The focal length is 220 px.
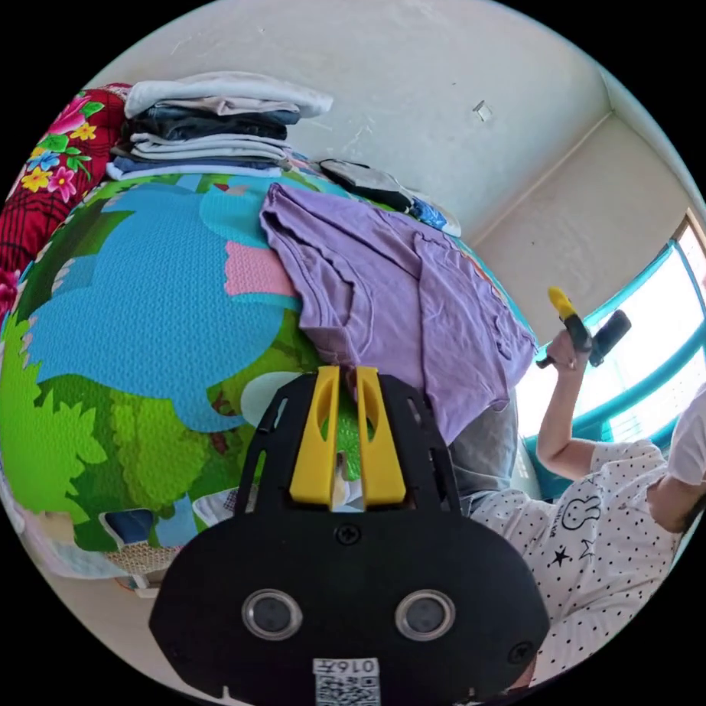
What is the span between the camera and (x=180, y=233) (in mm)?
215

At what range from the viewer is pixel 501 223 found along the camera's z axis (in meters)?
1.58

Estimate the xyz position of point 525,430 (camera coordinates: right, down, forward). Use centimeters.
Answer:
(204.0, 88.4, 195.1)

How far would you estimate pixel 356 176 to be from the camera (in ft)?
2.17

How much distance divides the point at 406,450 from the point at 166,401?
18.2cm

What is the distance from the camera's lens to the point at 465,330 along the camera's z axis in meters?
0.38

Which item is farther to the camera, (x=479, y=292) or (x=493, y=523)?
(x=479, y=292)

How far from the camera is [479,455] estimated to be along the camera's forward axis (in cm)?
55.6

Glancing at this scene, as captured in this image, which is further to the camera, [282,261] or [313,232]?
[313,232]

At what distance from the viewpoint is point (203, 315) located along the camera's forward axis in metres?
0.18

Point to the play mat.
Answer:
[137, 295]

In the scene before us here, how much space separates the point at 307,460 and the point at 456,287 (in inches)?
20.60

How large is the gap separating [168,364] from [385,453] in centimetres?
18.9

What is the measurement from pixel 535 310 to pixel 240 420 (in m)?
2.30

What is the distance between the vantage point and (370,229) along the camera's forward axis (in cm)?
47.6

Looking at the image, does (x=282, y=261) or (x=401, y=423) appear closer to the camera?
(x=401, y=423)

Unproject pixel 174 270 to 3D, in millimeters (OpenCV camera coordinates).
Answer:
(-204, -97, 186)

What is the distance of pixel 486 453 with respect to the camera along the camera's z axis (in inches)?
21.84
